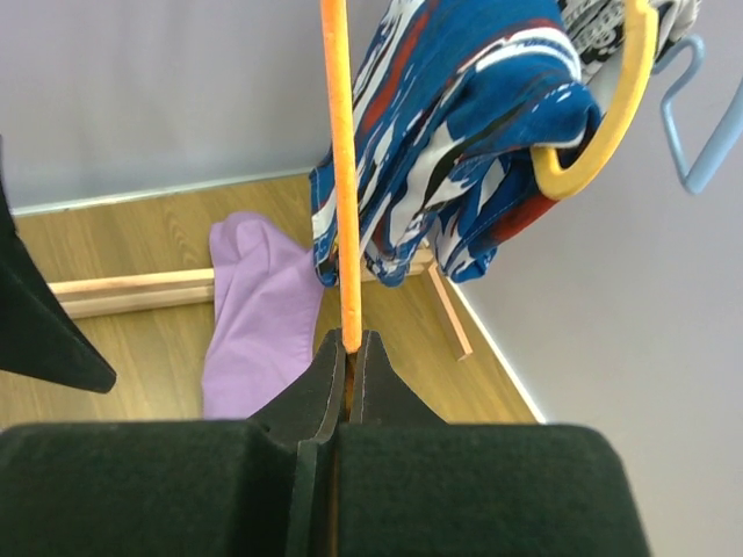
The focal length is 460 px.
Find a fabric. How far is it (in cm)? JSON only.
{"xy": [267, 287], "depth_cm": 45.3}
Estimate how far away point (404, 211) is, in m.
0.298
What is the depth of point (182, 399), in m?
0.441
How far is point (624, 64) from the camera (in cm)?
17.3
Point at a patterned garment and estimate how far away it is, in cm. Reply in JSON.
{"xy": [594, 22], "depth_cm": 26.5}
